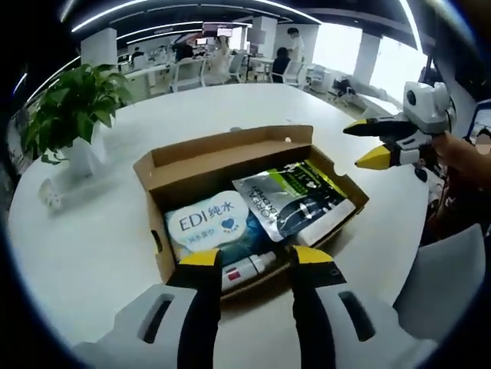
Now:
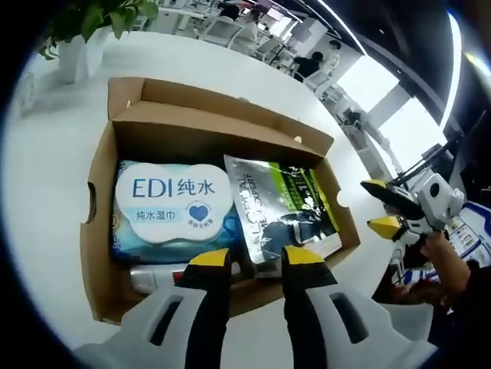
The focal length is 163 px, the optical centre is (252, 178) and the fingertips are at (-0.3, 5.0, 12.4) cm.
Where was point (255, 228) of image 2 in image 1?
[270, 219]
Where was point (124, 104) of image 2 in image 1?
[149, 176]
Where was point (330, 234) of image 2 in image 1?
[339, 202]
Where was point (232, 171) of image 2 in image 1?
[241, 189]
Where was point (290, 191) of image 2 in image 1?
[291, 183]
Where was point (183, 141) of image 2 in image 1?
[201, 183]
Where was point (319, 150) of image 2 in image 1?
[306, 140]
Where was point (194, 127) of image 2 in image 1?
[204, 172]
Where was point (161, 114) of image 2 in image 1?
[176, 172]
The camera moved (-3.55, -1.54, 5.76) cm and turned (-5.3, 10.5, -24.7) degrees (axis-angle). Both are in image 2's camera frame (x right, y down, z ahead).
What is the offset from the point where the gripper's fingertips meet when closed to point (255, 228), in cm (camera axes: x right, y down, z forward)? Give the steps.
In image 1: (270, 219)
Lens distortion: small
Without the rotation = (270, 219) rotated by (5.3, -10.5, 24.7) degrees = (226, 201)
Parallax in x = 226 - 255 = -29 px
Pixels from centre = 226 - 252 = -26 px
Depth = (focal length * move right - pixels from centre * move ahead) / parallax = (163 * (-3.55) - (-26) * 5.76) / (-29) = (-578.65 - (-149.76)) / (-29) = -428.89 / (-29) = 14.8 cm
Right of the camera = (x - centre x) * depth / focal length = (255 - 252) * 14.8 / 163 = 0.3 cm
Down from the camera = (y - centre y) * depth / focal length = (228 - 178) * 14.8 / 163 = 4.5 cm
From the fingertips = (right, down, depth) - fingertips = (0.3, 4.5, 14.8) - (-0.3, 5.0, 12.4) = (0.6, -0.5, 2.4) cm
Between the fingers? no
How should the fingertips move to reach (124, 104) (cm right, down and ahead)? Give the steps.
In image 1: (149, 176)
Lens distortion: too large to triangulate
Depth by eye: about 13.1 cm
Right of the camera: about -14.9 cm
Down from the camera: about -8.6 cm
From the fingertips = (right, down, depth) - fingertips = (-14.9, -8.6, 13.1) - (-0.3, 5.0, 12.4) = (-14.6, -13.6, 0.7) cm
Between the fingers? no
